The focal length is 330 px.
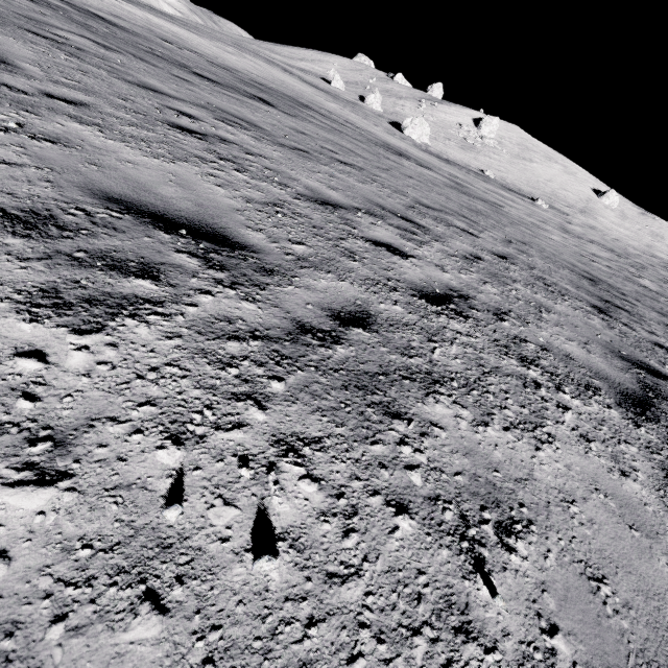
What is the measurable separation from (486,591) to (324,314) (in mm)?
1620

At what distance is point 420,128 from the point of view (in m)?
36.7

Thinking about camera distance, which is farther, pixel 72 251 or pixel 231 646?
pixel 72 251

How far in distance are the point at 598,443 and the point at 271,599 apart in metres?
2.48

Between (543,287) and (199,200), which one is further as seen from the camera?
(543,287)

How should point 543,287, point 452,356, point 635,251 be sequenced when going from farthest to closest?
point 635,251 > point 543,287 > point 452,356

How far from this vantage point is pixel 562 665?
3.62 ft

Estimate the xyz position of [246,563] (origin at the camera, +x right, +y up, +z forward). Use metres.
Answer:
(-0.27, -0.70, 1.02)

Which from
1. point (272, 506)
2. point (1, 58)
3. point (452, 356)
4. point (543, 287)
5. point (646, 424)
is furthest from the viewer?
point (543, 287)

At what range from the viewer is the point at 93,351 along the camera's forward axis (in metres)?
1.38

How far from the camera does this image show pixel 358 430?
156 centimetres

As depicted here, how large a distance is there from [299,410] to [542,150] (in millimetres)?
81237

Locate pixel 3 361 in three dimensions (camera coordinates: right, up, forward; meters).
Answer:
(-1.21, -0.10, 1.23)

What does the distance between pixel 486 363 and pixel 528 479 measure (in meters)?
1.04

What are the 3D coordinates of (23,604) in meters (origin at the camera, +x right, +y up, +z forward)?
(-0.75, -0.65, 0.80)

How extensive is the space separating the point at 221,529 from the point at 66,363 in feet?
2.91

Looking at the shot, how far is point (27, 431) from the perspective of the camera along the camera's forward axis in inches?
42.6

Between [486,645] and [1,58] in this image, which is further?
[1,58]

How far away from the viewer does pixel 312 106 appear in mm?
17062

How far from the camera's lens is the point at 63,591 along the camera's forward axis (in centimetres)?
84

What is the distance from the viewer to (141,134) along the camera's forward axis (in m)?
3.74

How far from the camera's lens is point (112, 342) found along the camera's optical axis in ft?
4.75

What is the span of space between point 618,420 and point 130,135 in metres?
5.43
